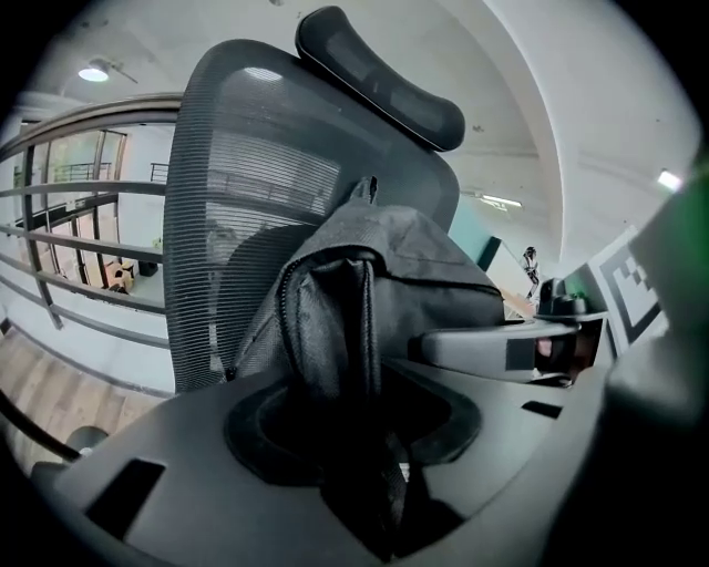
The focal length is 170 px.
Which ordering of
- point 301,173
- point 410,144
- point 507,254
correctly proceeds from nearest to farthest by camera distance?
point 301,173 → point 410,144 → point 507,254

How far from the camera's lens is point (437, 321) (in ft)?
0.421

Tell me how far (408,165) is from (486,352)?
0.313 metres

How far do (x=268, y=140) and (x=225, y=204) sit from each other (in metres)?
0.086

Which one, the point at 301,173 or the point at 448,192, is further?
the point at 448,192

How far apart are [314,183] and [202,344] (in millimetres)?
229

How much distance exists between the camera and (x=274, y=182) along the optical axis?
15.9cm

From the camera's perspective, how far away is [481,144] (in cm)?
245.3

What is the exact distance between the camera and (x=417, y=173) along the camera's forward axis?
0.909 ft

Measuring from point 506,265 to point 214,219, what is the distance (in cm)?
123.0

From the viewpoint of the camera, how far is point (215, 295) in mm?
146

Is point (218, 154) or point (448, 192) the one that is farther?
point (448, 192)

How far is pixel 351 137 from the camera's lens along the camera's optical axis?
195 millimetres

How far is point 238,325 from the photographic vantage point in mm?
165

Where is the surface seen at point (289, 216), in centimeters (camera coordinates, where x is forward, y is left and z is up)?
(17.8, 7.2, 7.3)

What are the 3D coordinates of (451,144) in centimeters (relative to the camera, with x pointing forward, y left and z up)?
(26.4, -20.7, 28.5)

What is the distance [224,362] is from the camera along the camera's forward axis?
158 mm

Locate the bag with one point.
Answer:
[387,266]
